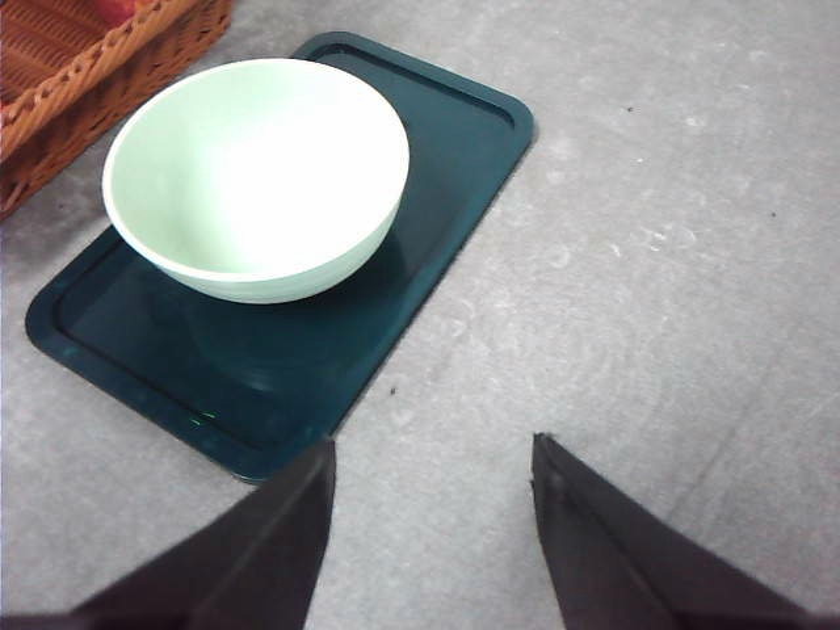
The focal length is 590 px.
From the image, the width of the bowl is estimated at 0.128 meters.
